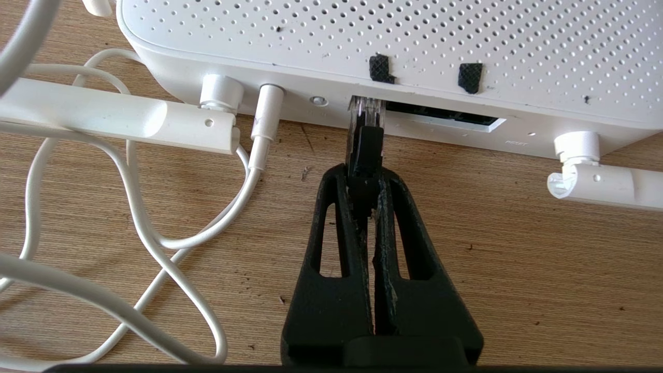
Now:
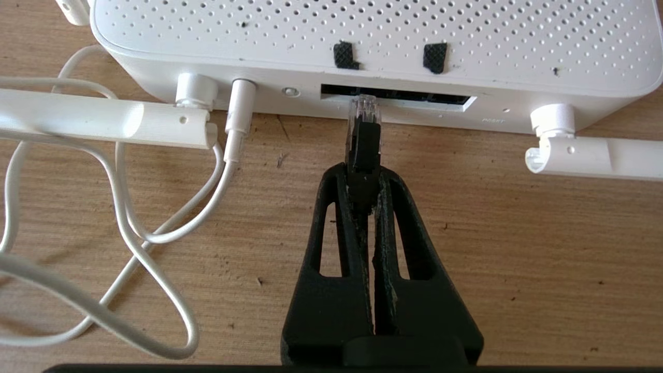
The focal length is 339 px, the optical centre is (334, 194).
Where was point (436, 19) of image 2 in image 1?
[472, 39]
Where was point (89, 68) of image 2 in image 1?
[108, 68]
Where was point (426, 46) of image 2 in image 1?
[461, 65]
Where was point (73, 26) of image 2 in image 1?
[89, 20]
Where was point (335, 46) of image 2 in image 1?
[372, 59]
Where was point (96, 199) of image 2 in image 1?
[108, 207]
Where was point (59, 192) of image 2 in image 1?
[67, 197]
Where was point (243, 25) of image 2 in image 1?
[278, 29]
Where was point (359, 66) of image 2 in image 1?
[395, 80]
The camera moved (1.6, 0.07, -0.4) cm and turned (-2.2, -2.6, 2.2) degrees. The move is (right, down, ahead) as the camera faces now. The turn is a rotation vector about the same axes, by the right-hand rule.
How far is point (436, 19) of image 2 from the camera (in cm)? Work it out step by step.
Same point in image 1: (472, 39)
Lens distortion: small
Corrected for the turn = (472, 39) rotated by (2.2, 2.6, -2.2) degrees = (487, 14)
Shift in x = 487 - 436 = 51 px
Pixels from centre = 487 - 334 = 153 px
Depth = (focal length · move right - pixels from centre · move ahead) / shift = (339 · 1.6 - 153 · (-0.4)) / 51 = (542.4 - (-61.2)) / 51 = 603.6 / 51 = 11.8 cm
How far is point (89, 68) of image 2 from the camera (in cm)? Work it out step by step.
Same point in image 1: (108, 68)
Lens distortion: small
Corrected for the turn = (108, 68) rotated by (2.2, 2.6, -2.2) degrees = (122, 65)
Shift in x = 122 - 89 = 33 px
Pixels from centre = 122 - 334 = -212 px
Depth = (focal length · move right - pixels from centre · move ahead) / shift = (339 · 1.6 - (-212) · (-0.4)) / 33 = (542.4 - 84.8) / 33 = 457.6 / 33 = 13.9 cm
